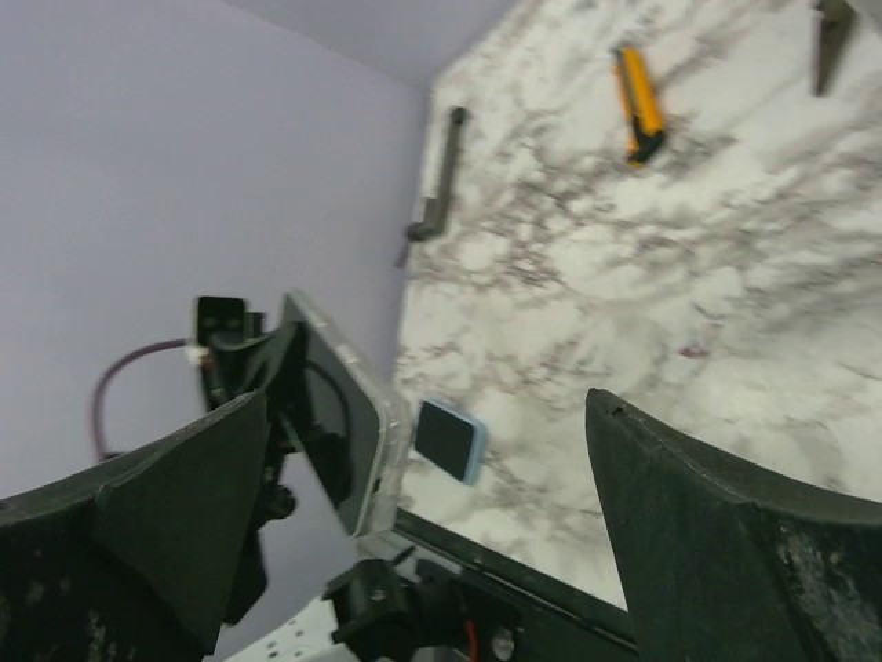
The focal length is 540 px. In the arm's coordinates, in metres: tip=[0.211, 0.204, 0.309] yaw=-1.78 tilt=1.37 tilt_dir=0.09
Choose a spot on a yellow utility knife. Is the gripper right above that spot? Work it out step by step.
Yellow utility knife: at (638, 97)
Where the gripper would land: (870, 461)
Gap right in the image ≈ -0.088 m
Gap up in the image ≈ 0.317 m
Image right, in the arm's axes = (cos(yaw), sin(yaw)) = (cos(-1.78), sin(-1.78)) = (-0.208, -0.978)
Image up, in the arm's axes = (-sin(yaw), cos(yaw)) = (0.978, -0.208)
Move = gap right * image right + gap up * image up = -0.088 * (-0.208, -0.978) + 0.317 * (0.978, -0.208) = (0.328, 0.020) m
New position = tip + move = (0.211, 0.204) + (0.328, 0.020) = (0.539, 0.224) m
Distance to move = sqrt(0.328^2 + 0.020^2) = 0.329 m
Lined up (within 0.02 m)? 0.329 >= 0.02, so no
